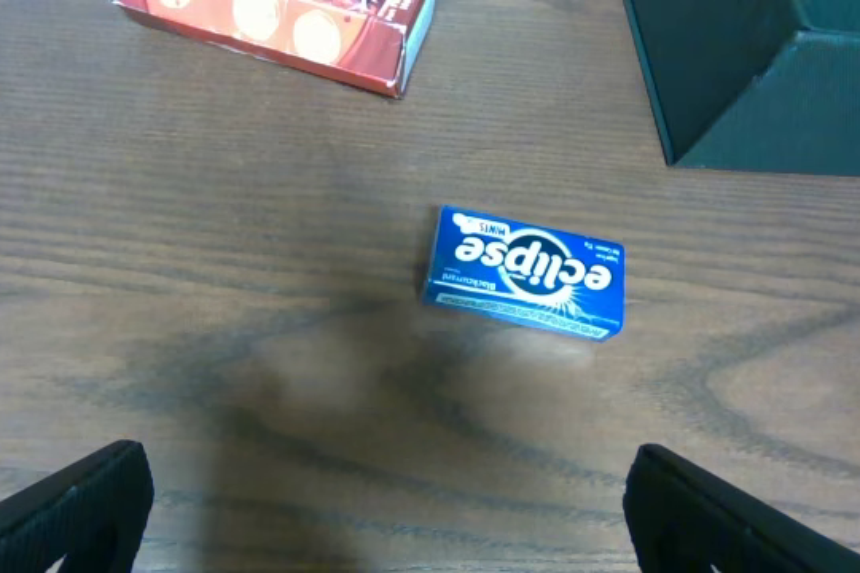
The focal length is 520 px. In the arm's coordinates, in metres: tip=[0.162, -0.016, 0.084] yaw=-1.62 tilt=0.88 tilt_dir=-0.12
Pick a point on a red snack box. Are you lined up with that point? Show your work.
Red snack box: at (351, 40)
Going straight down, the gripper lands at: (359, 494)
Gap right in the image ≈ -0.010 m
Gap up in the image ≈ 0.185 m
Image right, in the arm's axes = (cos(yaw), sin(yaw)) = (cos(-1.62), sin(-1.62)) = (-0.049, -0.999)
Image up, in the arm's axes = (-sin(yaw), cos(yaw)) = (0.999, -0.049)
Move = gap right * image right + gap up * image up = -0.010 * (-0.049, -0.999) + 0.185 * (0.999, -0.049) = (0.185, 0.001) m
Target = tip + move = (0.162, -0.016) + (0.185, 0.001) = (0.347, -0.015) m
Distance to move = sqrt(0.185^2 + 0.001^2) = 0.185 m
Lined up (within 0.02 m)? 0.185 >= 0.02, so no
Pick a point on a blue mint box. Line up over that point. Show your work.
Blue mint box: at (531, 276)
Going straight down, the gripper lands at: (359, 494)
Gap right in the image ≈ 0.063 m
Gap up in the image ≈ 0.078 m
Image right, in the arm's axes = (cos(yaw), sin(yaw)) = (cos(-1.62), sin(-1.62)) = (-0.049, -0.999)
Image up, in the arm's axes = (-sin(yaw), cos(yaw)) = (0.999, -0.049)
Move = gap right * image right + gap up * image up = 0.063 * (-0.049, -0.999) + 0.078 * (0.999, -0.049) = (0.075, -0.067) m
Target = tip + move = (0.162, -0.016) + (0.075, -0.067) = (0.237, -0.083) m
Distance to move = sqrt(0.075^2 + (-0.067)^2) = 0.101 m
Lined up before the move (within 0.02 m)? 0.101 >= 0.02, so no
